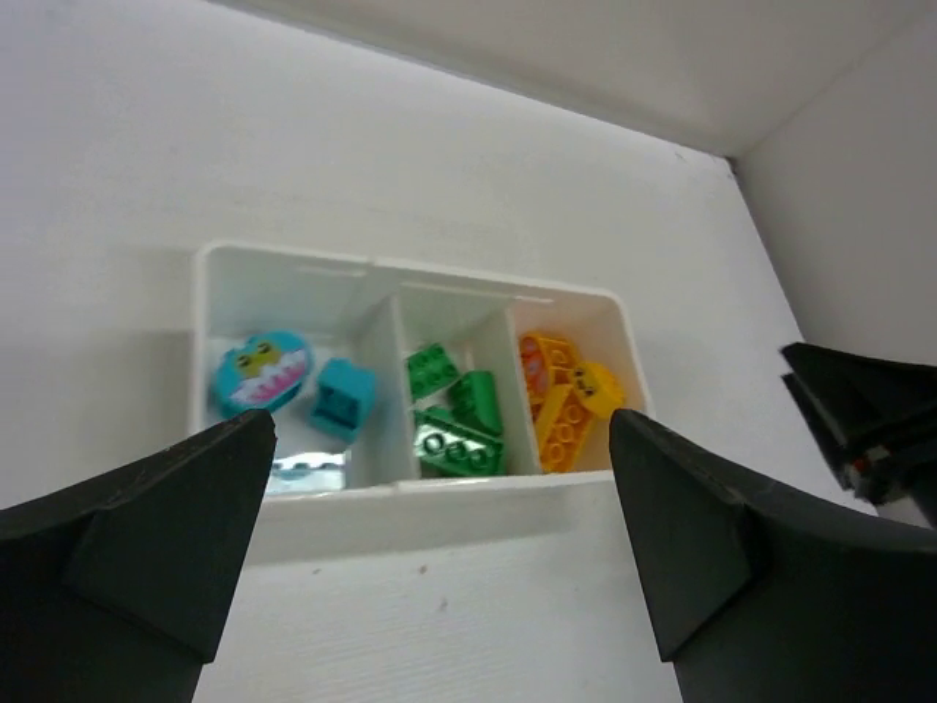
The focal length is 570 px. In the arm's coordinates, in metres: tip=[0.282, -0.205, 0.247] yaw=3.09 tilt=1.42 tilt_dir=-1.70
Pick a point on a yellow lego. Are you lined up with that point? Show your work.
Yellow lego: at (564, 423)
Spot straight below the gripper: (282, 567)
Error right in the picture: about 0.172 m
Error up in the picture: about 0.103 m
Picture right, in the arm's axes = (cos(yaw), sin(yaw)) = (cos(3.09), sin(3.09)) = (-0.999, 0.052)
Picture up, in the arm's axes = (-sin(yaw), cos(yaw)) = (-0.052, -0.999)
Move = error right * picture right + error up * picture up = 0.172 * (-0.999, 0.052) + 0.103 * (-0.052, -0.999) = (-0.177, -0.094) m
Target = tip + move = (0.282, -0.205) + (-0.177, -0.094) = (0.105, -0.299) m
Length of the move = sqrt((-0.177)^2 + (-0.094)^2) = 0.200 m
Lined up (within 0.02 m)? 0.200 >= 0.02, so no
